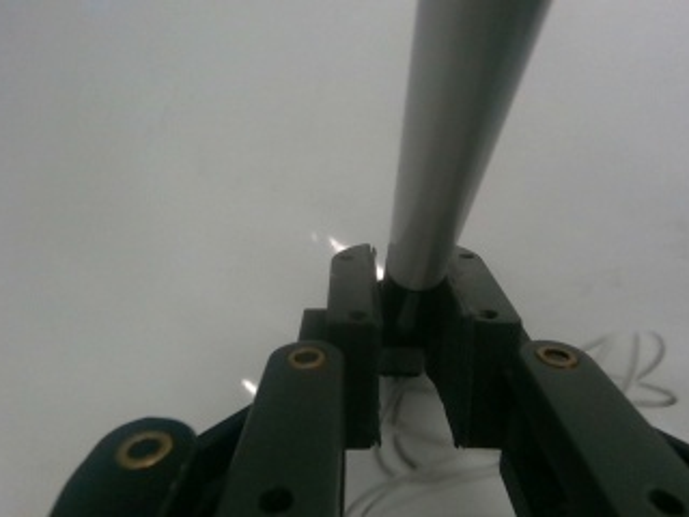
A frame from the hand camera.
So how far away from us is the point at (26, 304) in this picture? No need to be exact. Approx. 7 inches.
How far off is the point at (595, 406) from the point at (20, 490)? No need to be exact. Approx. 7 inches.
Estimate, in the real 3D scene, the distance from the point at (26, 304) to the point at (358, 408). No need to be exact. Approx. 6 inches.
